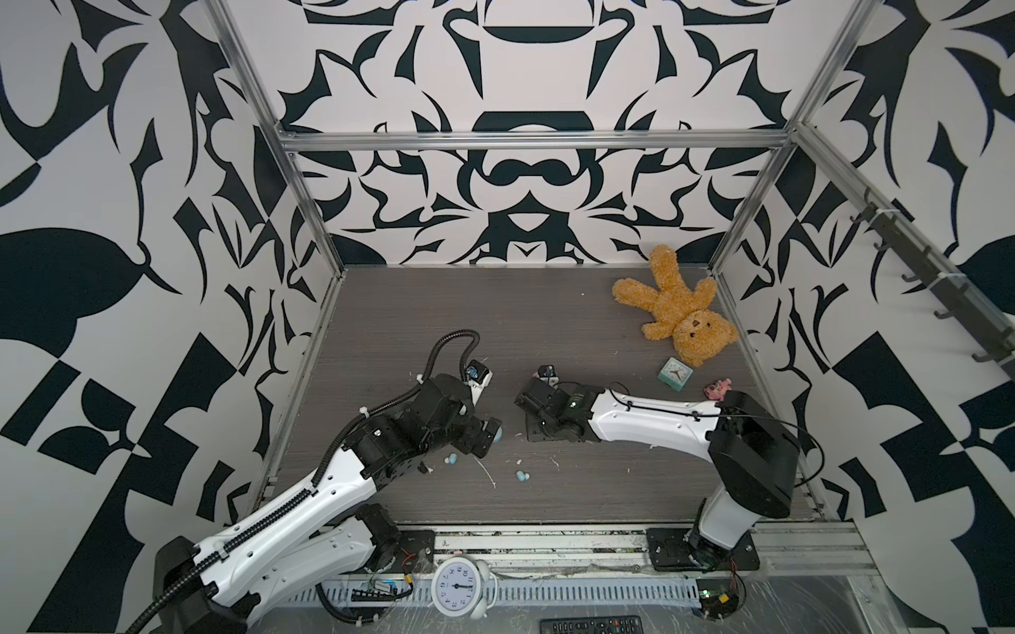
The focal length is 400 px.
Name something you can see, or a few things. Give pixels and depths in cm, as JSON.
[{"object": "small teal alarm clock", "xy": [674, 372], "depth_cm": 99.1}, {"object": "brown teddy bear", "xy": [700, 333], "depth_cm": 98.1}]
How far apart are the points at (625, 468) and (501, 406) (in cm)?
30.3
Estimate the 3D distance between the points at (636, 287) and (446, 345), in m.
0.709
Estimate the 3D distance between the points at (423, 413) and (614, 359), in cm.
62.0
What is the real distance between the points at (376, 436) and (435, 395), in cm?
9.0
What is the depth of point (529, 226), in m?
1.182
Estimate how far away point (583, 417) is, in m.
0.601
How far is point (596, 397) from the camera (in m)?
0.618
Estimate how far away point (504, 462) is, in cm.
86.8
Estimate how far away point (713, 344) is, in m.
0.976
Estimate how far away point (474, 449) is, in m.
0.682
